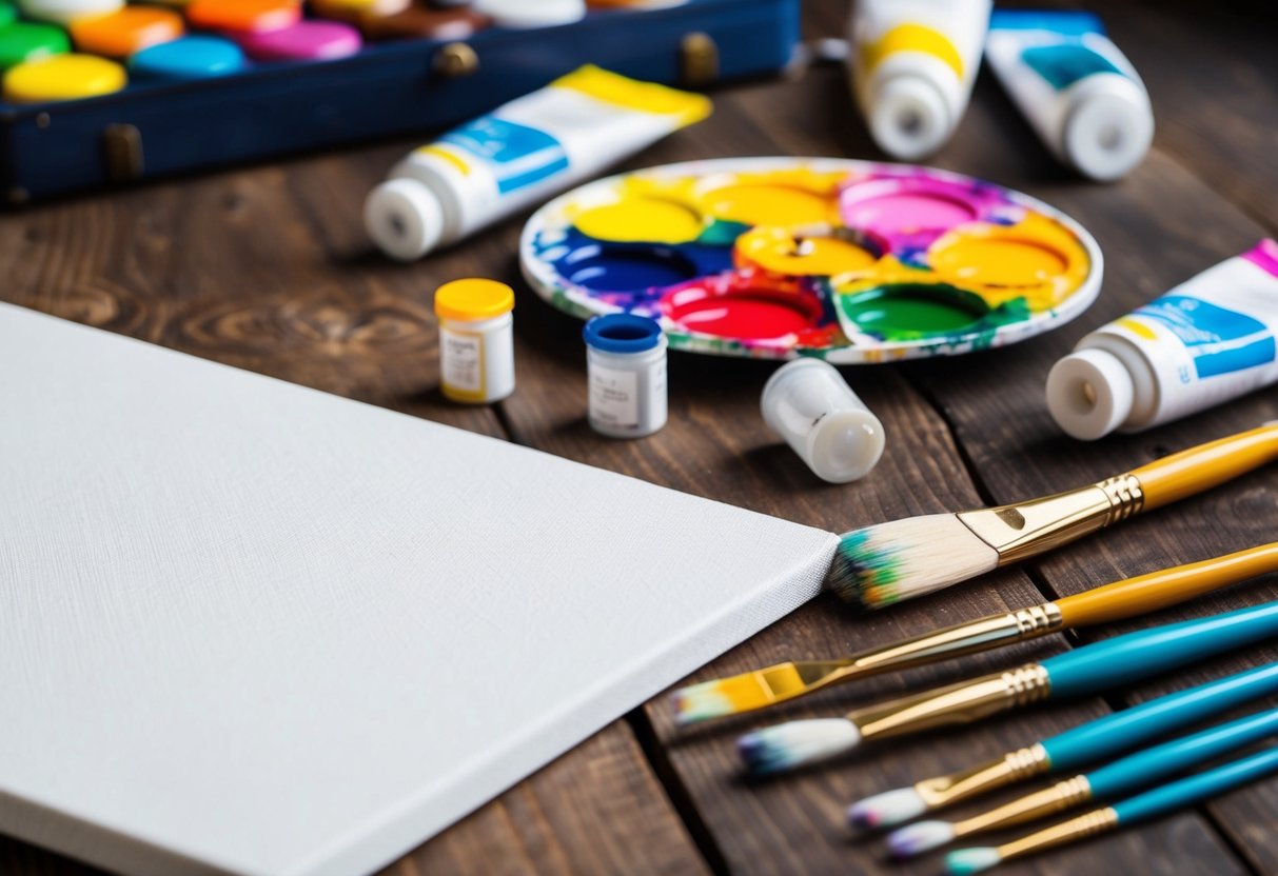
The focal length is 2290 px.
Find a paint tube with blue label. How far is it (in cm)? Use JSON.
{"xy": [520, 157], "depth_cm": 68.2}
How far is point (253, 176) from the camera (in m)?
0.74
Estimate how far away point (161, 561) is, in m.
0.52
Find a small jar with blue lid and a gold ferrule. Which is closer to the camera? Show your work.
Small jar with blue lid: at (625, 374), depth ~ 57.5 cm
Gold ferrule: at (960, 639), depth ~ 49.1 cm
Comparison: 49.1 < 57.5
Closer: gold ferrule
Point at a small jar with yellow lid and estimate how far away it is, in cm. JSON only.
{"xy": [475, 340], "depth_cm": 59.0}
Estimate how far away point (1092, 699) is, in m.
0.49
